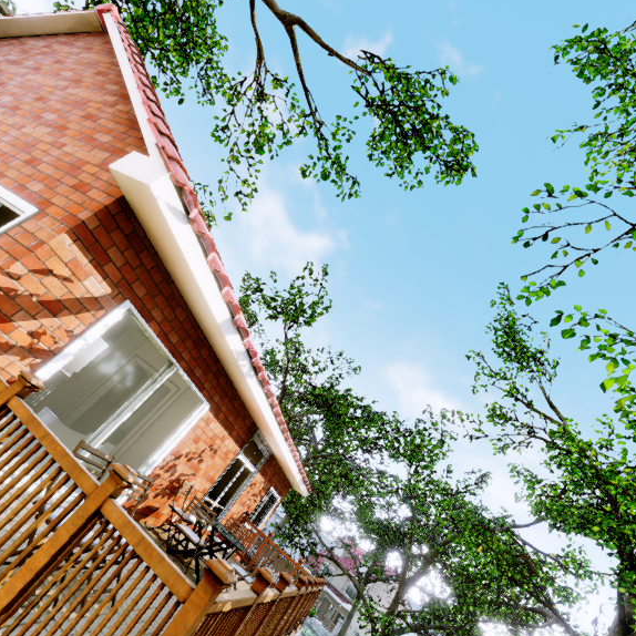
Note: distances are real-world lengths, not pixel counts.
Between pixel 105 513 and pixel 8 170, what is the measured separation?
13.4 ft

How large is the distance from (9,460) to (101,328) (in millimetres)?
1945

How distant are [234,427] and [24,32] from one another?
9028mm

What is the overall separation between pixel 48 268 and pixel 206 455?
5.09m

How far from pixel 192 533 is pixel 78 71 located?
7553 mm

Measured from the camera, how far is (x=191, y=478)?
6.98 meters

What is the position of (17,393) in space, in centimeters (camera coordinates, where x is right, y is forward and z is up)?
(-206, 239, -52)

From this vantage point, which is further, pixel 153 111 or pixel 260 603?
pixel 153 111

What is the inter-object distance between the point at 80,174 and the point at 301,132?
9961mm

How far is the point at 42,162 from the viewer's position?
3.98 m

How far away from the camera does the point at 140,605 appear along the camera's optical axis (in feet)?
11.8

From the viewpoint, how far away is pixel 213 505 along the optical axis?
8.53m

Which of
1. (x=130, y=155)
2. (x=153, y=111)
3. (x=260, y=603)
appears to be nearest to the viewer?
(x=260, y=603)

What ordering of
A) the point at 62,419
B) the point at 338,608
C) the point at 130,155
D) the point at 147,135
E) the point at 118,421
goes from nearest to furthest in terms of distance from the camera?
the point at 130,155, the point at 147,135, the point at 118,421, the point at 62,419, the point at 338,608

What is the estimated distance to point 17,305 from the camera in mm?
3109

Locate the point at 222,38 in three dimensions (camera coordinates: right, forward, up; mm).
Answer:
(-3422, 12681, 9906)

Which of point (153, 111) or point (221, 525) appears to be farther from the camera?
point (221, 525)

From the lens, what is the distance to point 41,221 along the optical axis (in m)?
3.30

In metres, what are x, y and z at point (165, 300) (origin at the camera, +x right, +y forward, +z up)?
(-1.94, 4.49, 0.21)

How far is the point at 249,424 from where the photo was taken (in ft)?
26.7

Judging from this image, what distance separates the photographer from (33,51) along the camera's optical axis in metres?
6.53

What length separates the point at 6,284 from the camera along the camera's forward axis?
2.97 m

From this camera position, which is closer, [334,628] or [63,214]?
[63,214]
